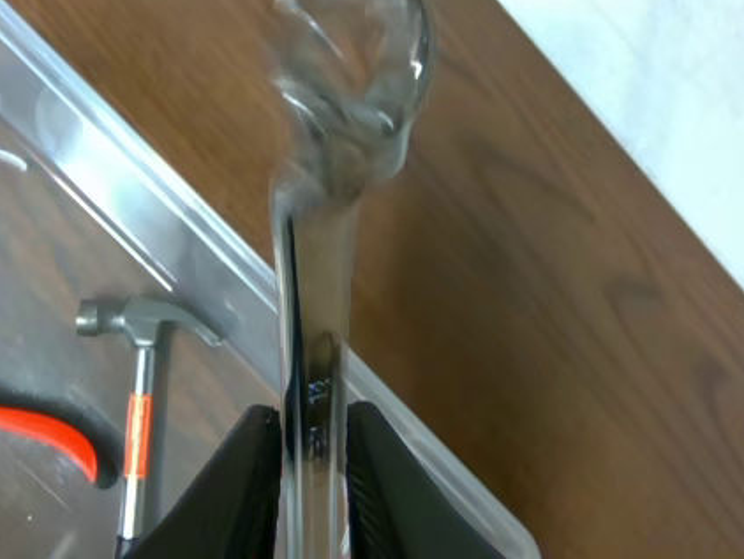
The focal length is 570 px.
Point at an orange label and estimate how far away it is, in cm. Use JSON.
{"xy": [138, 438], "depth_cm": 26.2}
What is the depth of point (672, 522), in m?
0.363
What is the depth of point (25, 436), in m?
0.254
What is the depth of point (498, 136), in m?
0.384
